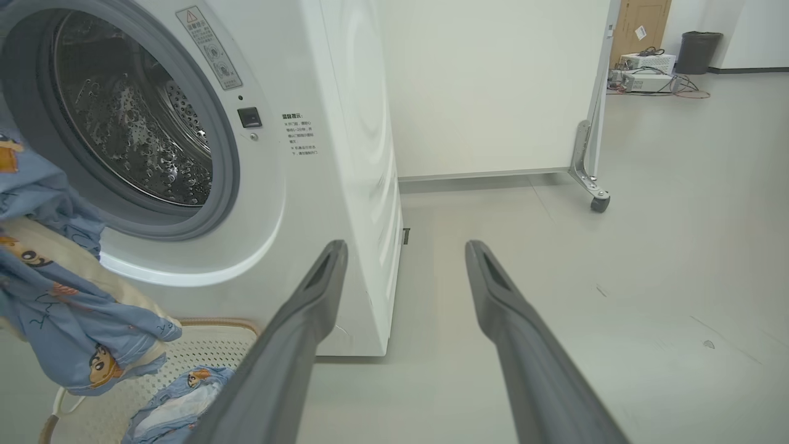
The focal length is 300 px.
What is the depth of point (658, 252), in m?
0.739
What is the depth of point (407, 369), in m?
0.557
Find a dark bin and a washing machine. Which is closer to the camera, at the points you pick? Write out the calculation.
Dark bin: pixel (699, 42), depth: about 196.0 cm
Washing machine: pixel (201, 105), depth: about 32.8 cm
Compare the depths: 32.8 < 196.0
Answer: washing machine
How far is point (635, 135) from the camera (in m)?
1.354
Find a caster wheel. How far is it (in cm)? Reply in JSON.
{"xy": [601, 202], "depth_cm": 88.2}
